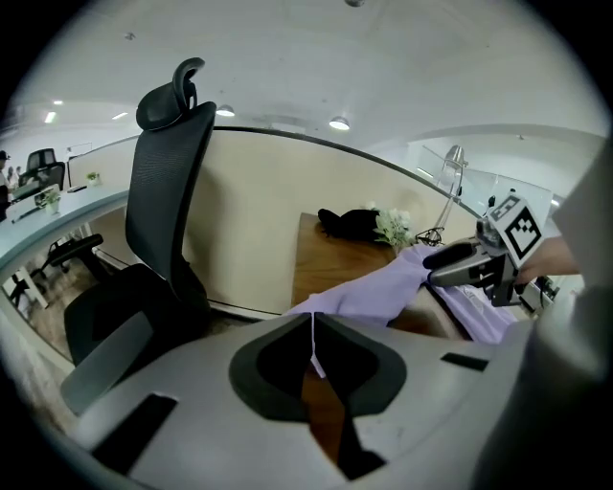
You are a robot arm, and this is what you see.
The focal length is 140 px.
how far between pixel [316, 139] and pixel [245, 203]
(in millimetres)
Looks like 351 millimetres.
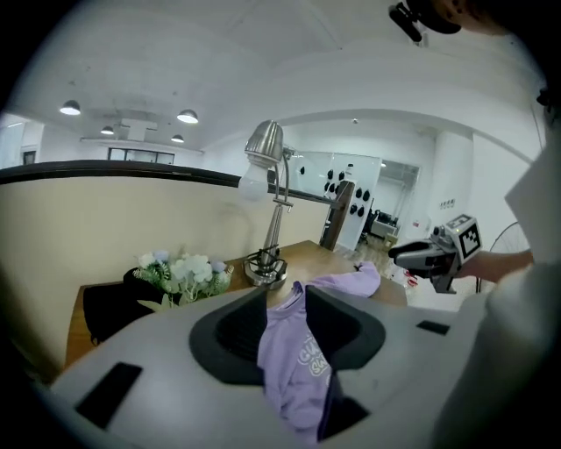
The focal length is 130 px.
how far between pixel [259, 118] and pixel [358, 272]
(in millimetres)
Looks like 2937 millimetres.
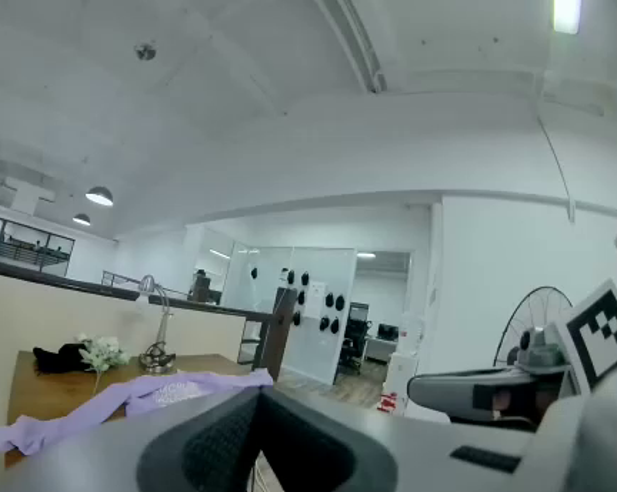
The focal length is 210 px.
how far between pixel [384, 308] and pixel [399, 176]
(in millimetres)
Looks like 3791 millimetres.
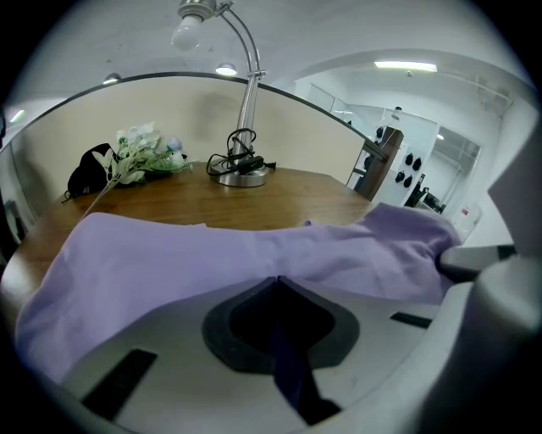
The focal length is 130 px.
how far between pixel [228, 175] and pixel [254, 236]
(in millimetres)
Looks like 170 millimetres.
